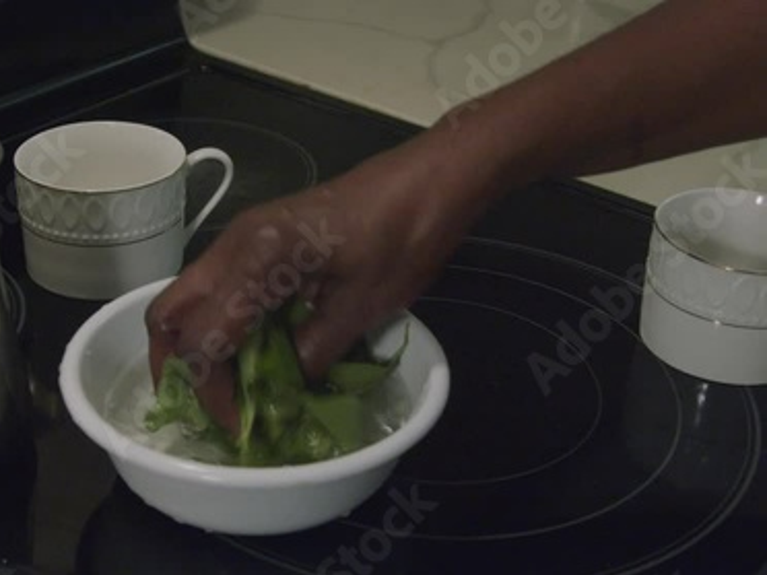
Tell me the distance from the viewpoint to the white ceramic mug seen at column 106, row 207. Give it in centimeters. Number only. 91.8
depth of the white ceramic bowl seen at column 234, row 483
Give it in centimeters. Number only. 74.2
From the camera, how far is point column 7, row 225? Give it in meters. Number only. 1.020
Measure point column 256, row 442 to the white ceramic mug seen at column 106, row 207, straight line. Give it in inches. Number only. 7.0
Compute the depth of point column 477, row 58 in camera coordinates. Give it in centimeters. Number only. 122.1
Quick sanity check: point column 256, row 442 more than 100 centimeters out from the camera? No
